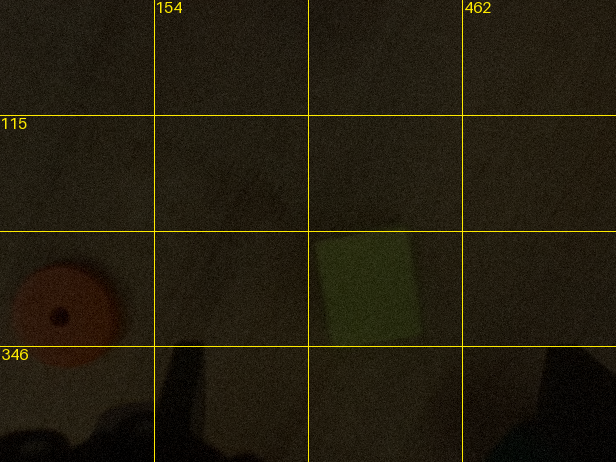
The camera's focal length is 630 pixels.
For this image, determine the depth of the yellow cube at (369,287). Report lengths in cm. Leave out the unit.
19.2

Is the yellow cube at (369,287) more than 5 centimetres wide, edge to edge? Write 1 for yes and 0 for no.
0

